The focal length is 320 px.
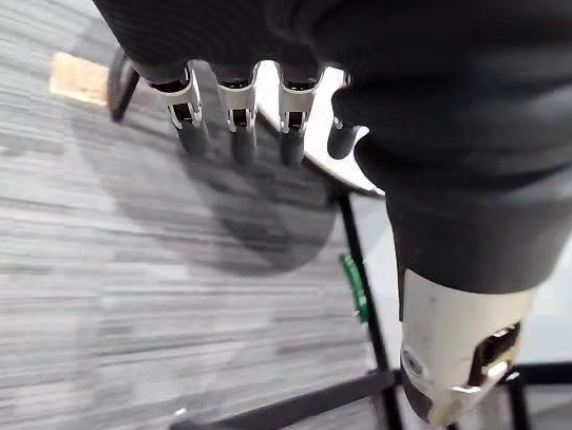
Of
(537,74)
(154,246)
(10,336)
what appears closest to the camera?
(537,74)

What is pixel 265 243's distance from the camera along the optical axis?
2.674ft

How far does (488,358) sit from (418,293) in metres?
0.03

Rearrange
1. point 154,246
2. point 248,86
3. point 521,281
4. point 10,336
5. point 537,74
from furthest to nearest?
point 154,246, point 10,336, point 248,86, point 521,281, point 537,74

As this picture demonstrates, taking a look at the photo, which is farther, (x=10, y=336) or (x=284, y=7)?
(x=10, y=336)

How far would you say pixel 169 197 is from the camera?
0.70m

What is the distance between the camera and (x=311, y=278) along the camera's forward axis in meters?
0.87

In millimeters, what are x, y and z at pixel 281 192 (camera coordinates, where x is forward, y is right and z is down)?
(908, -14, -61)

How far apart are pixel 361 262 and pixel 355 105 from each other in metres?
0.94

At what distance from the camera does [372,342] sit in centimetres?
90.4

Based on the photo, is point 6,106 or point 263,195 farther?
point 263,195

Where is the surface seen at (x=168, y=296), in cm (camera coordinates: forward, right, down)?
(62.7, -23.8, 16.5)

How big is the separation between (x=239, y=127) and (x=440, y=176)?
0.12m

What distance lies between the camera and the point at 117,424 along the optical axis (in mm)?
498

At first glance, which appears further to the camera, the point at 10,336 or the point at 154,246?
the point at 154,246

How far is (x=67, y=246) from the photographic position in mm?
558

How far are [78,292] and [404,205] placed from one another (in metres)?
0.62

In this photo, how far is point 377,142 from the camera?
74 mm

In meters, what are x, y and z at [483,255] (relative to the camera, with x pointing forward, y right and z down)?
(0.070, 0.043, 0.009)

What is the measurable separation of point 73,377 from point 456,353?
1.983 feet

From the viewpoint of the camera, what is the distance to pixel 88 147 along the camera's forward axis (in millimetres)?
639

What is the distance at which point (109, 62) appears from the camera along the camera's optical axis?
2.371 feet

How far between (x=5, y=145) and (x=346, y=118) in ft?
2.34
